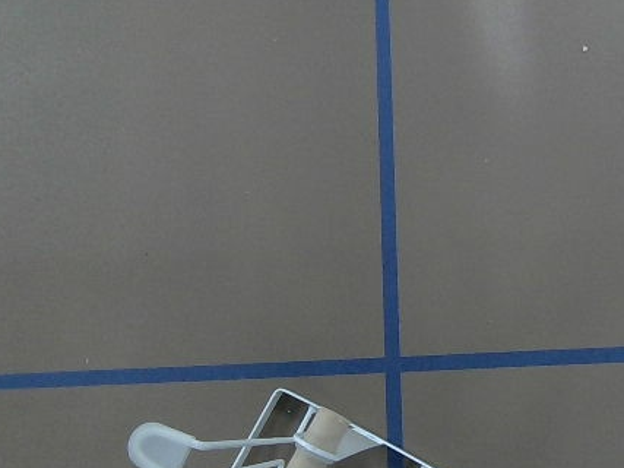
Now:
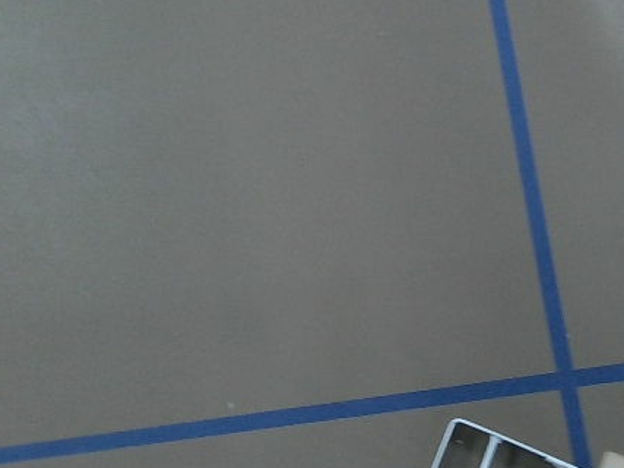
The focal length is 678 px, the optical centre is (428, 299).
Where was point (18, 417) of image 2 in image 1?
out of view
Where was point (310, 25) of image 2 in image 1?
[123, 7]
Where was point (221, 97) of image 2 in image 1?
[26, 62]
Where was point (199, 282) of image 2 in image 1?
out of view
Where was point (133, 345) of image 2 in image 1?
out of view
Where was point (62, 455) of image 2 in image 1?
out of view
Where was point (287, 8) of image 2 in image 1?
out of view
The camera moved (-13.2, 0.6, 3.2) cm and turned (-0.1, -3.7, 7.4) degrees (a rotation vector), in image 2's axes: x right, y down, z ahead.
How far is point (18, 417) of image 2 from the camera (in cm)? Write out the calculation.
Same point in image 1: out of view, so can't triangulate
Depth ~ 45.4 cm
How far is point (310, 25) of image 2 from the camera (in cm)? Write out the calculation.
Same point in image 1: (123, 7)
Lens distortion: small
Corrected for the turn = (123, 7) rotated by (0.1, 3.7, -7.4) degrees = (140, 52)
Shift in x = 140 - 310 = -170 px
Pixels from centre = 140 - 428 = -288 px
Depth = (focal length * move right - pixels from centre * move ahead) / shift = (678 * (-13.2) - (-288) * 3.2) / (-170) = (-8949.6 - (-921.6)) / (-170) = -8028 / (-170) = 47.2 cm
